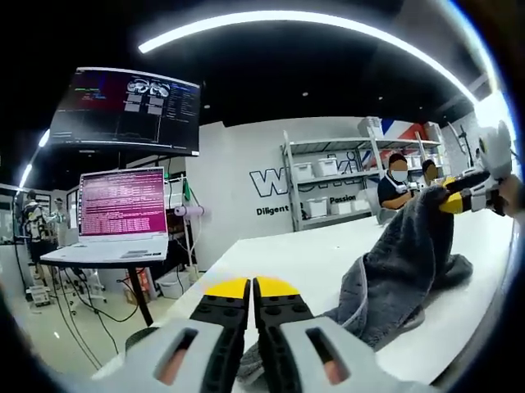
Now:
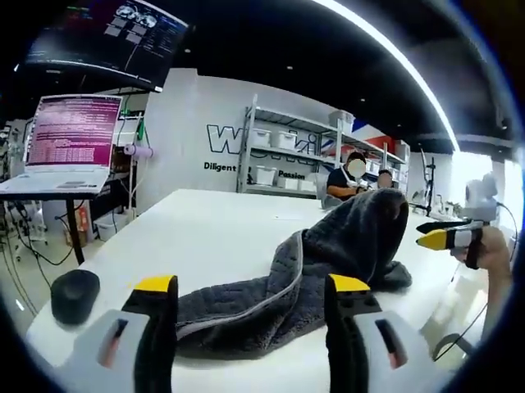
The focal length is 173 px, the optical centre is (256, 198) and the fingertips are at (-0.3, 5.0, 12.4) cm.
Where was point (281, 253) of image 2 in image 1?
[347, 282]
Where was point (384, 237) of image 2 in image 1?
[437, 236]
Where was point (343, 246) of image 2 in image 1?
[403, 258]
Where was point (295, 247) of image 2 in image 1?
[359, 274]
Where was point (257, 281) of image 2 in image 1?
[328, 313]
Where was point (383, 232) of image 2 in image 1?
[435, 232]
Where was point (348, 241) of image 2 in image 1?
[406, 252]
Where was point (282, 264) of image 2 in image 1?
[349, 292]
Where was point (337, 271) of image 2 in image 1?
[401, 284]
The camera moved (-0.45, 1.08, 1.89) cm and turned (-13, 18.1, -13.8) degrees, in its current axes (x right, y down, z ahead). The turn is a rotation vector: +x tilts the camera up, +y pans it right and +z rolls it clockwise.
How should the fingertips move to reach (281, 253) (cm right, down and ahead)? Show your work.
In image 1: (347, 282)
Lens distortion: too large to triangulate
Estimated depth: about 25.6 cm
Right of the camera: about 3.8 cm
Down from the camera: about 8.5 cm
From the fingertips = (right, down, depth) - fingertips = (3.8, 8.5, 25.6) - (-0.3, 5.0, 12.4) = (4.1, 3.5, 13.2) cm
Between the fingers? no
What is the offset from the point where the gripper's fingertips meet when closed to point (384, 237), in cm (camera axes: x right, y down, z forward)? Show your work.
In image 1: (437, 236)
Lens distortion: too large to triangulate
Estimated depth: about 21.1 cm
Right of the camera: about 19.9 cm
Down from the camera: about 6.1 cm
From the fingertips = (right, down, depth) - fingertips = (19.9, 6.1, 21.1) - (-0.3, 5.0, 12.4) = (20.2, 1.1, 8.7) cm
Between the fingers? no
